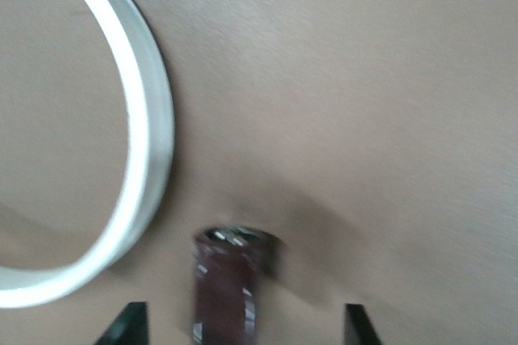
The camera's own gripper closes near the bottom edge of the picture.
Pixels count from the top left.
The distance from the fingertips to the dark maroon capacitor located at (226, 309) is 15 mm.
